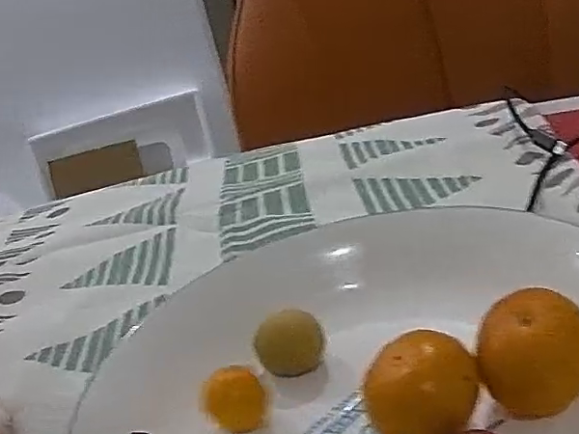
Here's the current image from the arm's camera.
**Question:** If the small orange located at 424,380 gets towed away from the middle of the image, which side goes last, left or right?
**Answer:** Left

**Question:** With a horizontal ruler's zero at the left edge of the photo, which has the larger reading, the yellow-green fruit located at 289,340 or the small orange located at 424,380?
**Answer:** The small orange

